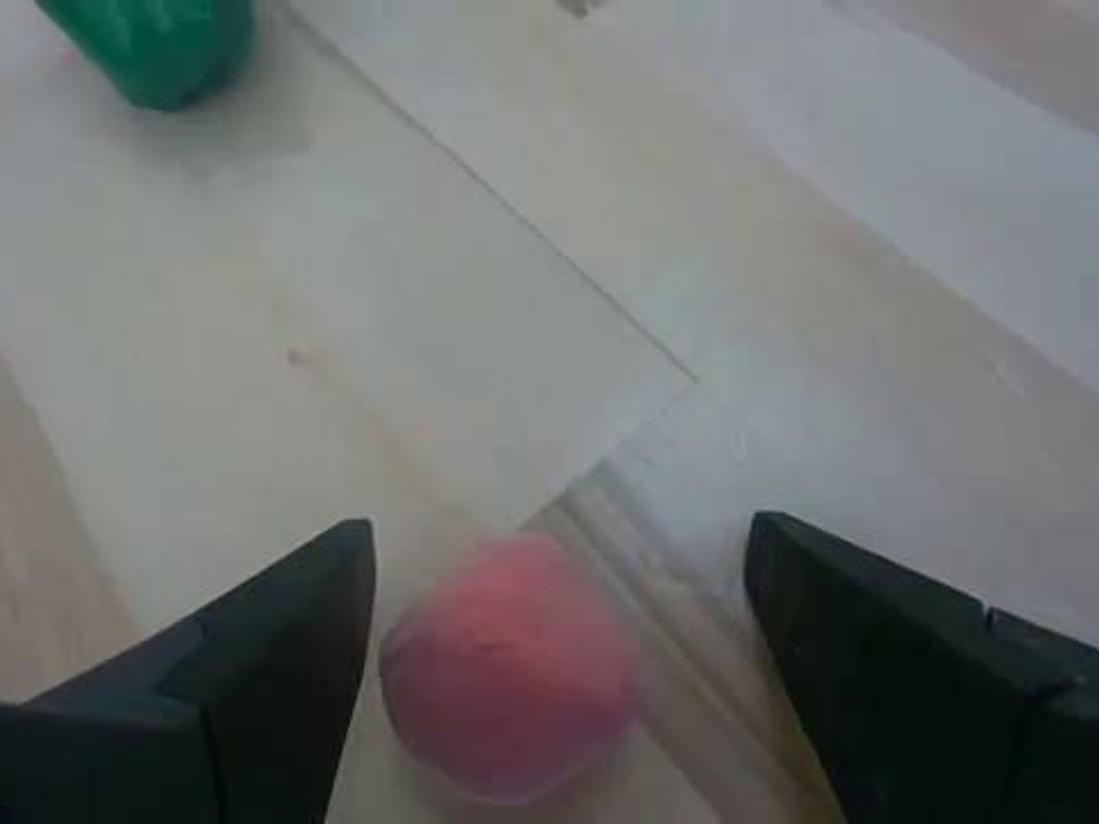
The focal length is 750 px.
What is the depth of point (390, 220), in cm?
14.5
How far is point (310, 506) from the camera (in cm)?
12.3
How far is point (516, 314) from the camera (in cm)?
13.4
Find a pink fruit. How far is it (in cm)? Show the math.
Pixel: (509, 664)
Edge pixels: (413, 754), (602, 599)
Apparent size = sqrt((602 - 413)^2 + (754 - 599)^2) = 244 px
Real size: about 3.1 cm
Distance from the camera = focal length * real size / apparent size = 750 * 3.1 / 244 = 9.5 cm
